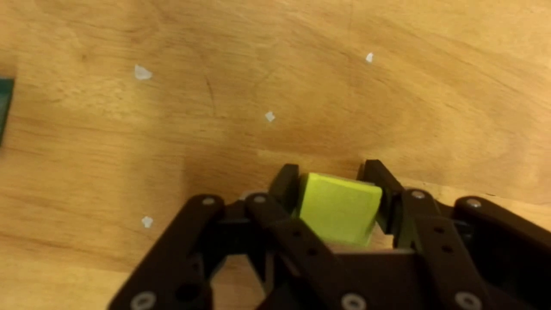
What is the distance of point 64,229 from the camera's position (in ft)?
0.512

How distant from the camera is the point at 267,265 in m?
0.106

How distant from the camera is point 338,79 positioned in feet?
0.532

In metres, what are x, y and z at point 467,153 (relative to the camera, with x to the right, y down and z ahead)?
(0.107, -0.002, 0.178)

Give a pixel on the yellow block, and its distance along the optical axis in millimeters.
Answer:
(340,206), 145 millimeters

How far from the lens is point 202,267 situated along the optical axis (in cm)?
9.2

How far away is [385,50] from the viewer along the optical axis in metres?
0.163

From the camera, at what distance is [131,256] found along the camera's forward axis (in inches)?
6.39

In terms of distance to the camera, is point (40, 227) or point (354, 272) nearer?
point (354, 272)

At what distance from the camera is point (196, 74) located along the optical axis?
15.3cm

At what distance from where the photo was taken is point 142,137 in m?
0.154

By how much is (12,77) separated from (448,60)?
21.2 cm

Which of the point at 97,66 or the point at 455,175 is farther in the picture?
the point at 455,175

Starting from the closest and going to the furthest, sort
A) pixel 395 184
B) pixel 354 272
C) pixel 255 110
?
1. pixel 354 272
2. pixel 395 184
3. pixel 255 110

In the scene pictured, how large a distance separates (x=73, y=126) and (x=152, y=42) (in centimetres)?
5.5

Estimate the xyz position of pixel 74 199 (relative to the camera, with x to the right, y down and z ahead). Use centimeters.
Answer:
(-9.9, 2.1, 15.5)

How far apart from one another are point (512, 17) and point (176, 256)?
203mm
